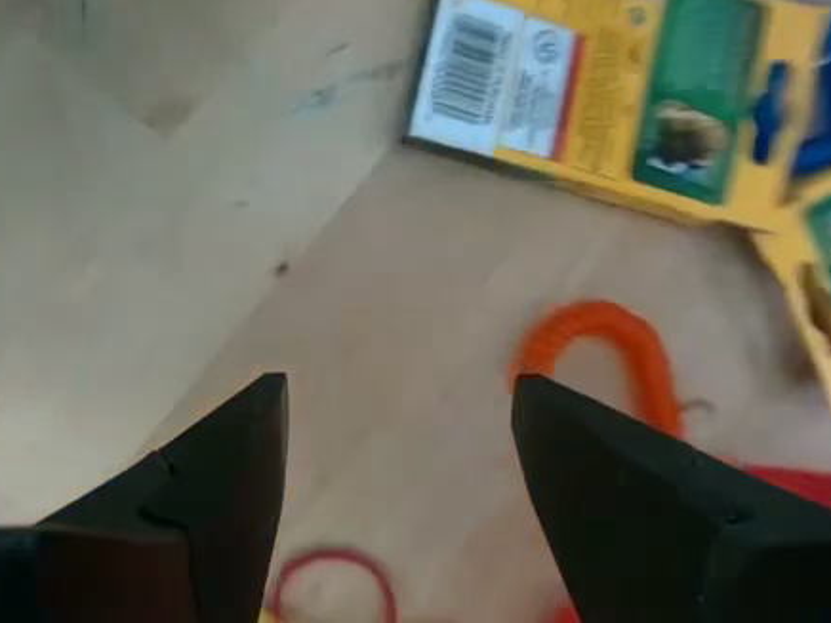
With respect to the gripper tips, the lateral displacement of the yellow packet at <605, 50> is 0.062 meters right.
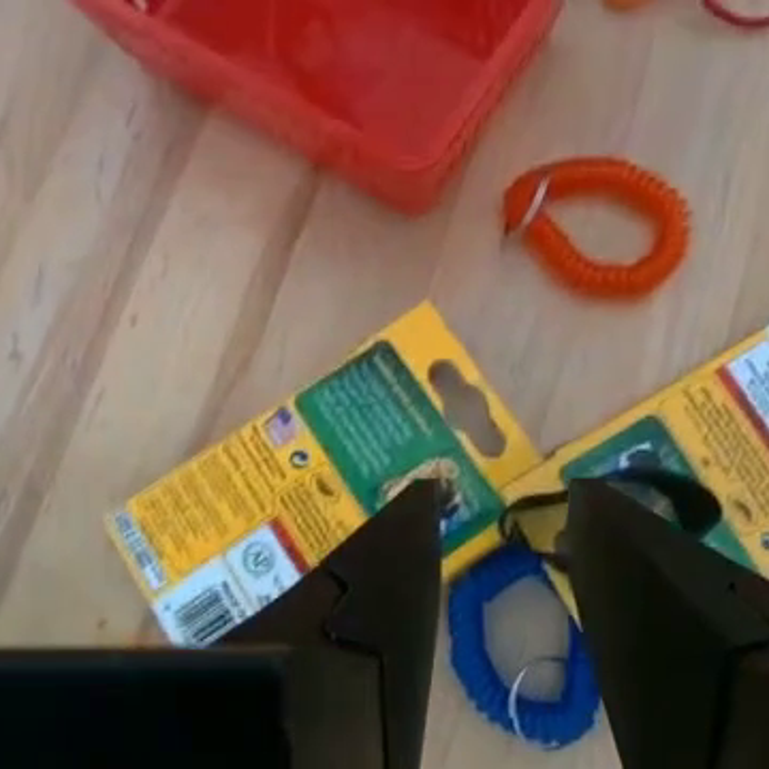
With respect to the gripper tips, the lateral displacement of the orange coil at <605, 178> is 0.044 meters right.
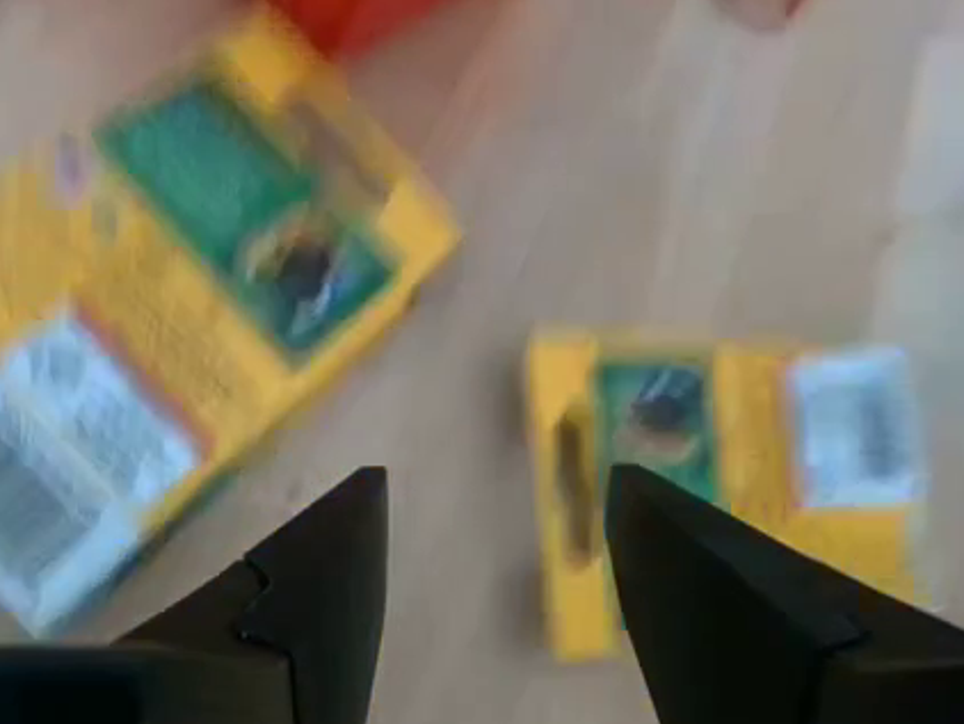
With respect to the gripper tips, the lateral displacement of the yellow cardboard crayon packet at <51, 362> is 0.078 meters left.
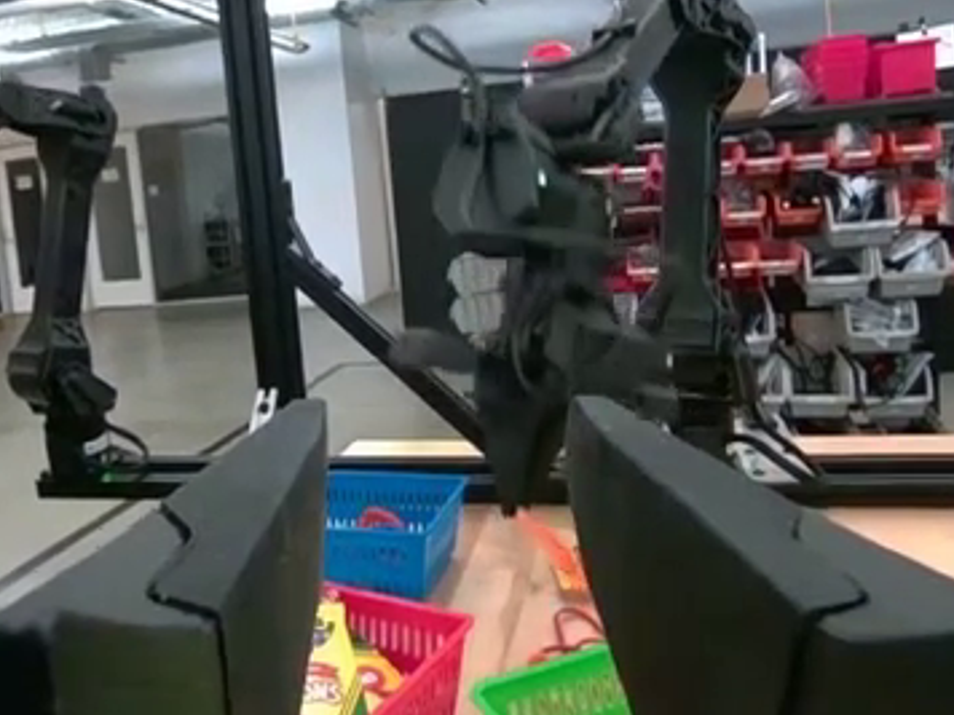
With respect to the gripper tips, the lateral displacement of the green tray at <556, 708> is 0.077 meters right.
